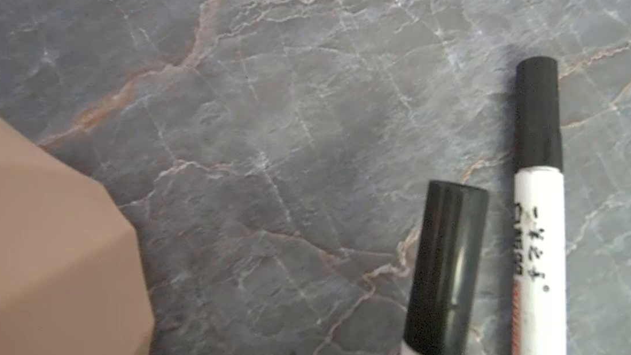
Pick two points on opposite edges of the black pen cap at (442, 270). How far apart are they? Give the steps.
True span ≈ 1.2 cm
Edges: (415, 266), (476, 276)
Apparent span = √((476 - 415)² + (276 - 266)²) = 62 px
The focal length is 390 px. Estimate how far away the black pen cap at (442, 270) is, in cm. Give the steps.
Distance from the camera = focal length × true span / apparent span = 390 × 1.2 / 62 = 7.5 cm
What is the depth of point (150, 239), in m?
0.118
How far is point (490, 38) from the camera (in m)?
0.137
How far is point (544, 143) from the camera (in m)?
0.118
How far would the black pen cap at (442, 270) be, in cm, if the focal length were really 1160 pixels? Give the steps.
Distance from the camera = focal length × true span / apparent span = 1160 × 1.2 / 62 = 22.5 cm
